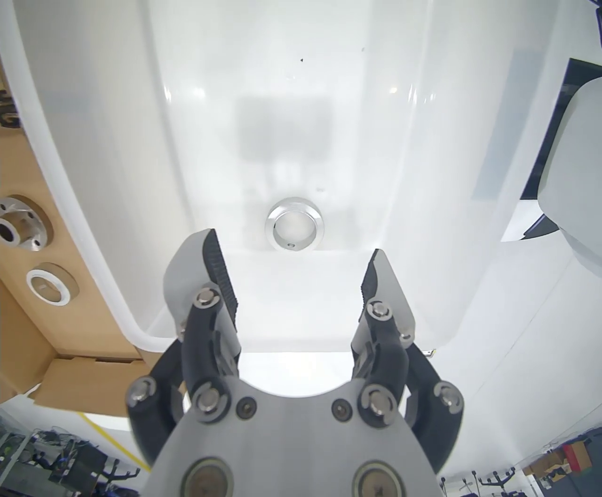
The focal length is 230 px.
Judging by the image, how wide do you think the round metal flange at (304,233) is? 48 mm
